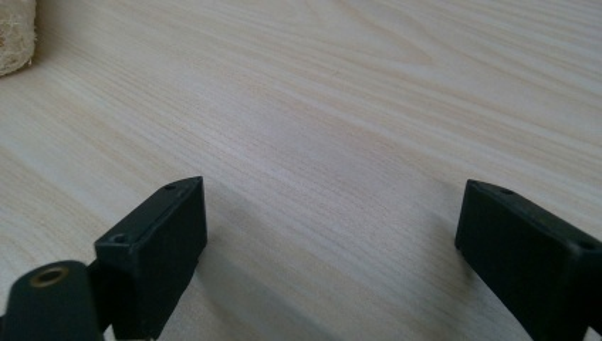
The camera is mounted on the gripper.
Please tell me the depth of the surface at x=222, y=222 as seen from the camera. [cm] About 10.4 cm from the camera.
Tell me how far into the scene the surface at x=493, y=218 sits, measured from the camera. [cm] It's roughly 7.4 cm from the lens.
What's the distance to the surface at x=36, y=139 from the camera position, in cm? Its depth is about 12.1 cm.
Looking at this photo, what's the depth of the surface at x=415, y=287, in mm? The camera is 94 mm from the surface at x=415, y=287.
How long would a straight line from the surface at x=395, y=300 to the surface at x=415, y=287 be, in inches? 0.3 in
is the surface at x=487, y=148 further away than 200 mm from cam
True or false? false
